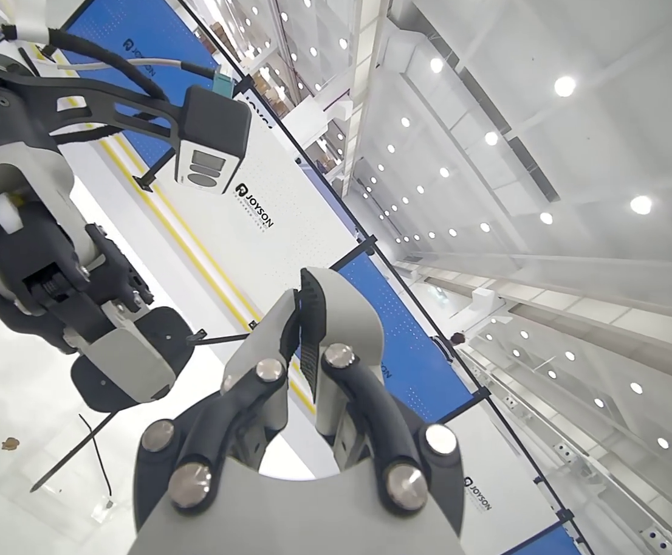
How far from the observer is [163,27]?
4.224 ft

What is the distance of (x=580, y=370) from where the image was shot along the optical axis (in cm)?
403.0

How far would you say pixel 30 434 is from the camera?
237 millimetres

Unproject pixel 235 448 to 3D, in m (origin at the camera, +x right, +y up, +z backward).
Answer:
(-0.022, -0.038, -0.067)

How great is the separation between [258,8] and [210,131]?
5.92 m

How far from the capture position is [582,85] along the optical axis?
7.323 ft

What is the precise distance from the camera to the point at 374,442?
0.07 meters

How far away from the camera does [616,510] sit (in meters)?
3.35

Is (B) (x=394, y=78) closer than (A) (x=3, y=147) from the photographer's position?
No

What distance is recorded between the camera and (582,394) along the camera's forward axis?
4382 millimetres

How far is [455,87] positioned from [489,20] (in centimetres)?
75.1

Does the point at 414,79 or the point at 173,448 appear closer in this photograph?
the point at 173,448

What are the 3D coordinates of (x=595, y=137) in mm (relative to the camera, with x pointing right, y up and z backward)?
(2141, 1150, -2405)

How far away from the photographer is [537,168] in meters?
3.12

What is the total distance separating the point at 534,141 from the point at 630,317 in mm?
1926

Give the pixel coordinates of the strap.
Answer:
(222, 340)

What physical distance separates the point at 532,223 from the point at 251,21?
5.14 m
